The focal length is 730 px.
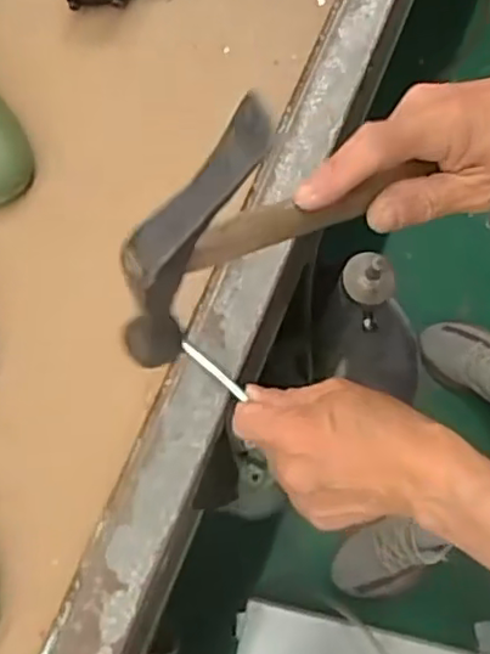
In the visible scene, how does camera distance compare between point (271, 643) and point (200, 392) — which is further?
point (271, 643)

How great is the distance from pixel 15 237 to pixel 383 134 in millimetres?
292

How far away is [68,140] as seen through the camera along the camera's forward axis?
51.0 centimetres

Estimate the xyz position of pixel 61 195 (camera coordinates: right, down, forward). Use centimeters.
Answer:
(-12.9, -9.4, 50.8)

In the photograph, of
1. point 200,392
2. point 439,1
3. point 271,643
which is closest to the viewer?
point 200,392

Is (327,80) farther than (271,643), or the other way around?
(271,643)

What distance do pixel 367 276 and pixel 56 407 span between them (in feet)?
0.750

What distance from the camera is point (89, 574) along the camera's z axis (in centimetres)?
47.9

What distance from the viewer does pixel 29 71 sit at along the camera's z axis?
1.687 feet

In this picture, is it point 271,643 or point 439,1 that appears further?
point 439,1

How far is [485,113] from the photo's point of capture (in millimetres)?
321

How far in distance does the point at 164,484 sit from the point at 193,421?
4.1 cm

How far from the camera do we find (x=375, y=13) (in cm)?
51.2

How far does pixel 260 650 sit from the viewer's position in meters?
1.085

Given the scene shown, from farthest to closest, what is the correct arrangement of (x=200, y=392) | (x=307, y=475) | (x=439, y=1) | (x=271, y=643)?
(x=439, y=1) → (x=271, y=643) → (x=200, y=392) → (x=307, y=475)

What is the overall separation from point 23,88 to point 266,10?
18.9cm

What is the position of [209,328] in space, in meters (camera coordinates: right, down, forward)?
(-0.023, -0.001, 0.492)

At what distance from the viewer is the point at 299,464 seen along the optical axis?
0.443 metres

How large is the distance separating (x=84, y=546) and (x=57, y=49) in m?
0.341

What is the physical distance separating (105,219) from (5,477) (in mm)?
176

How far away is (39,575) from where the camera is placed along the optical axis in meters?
0.476

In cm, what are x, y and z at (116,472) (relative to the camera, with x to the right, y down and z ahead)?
(-8.2, 9.0, 49.6)

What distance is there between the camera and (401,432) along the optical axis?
16.88 inches
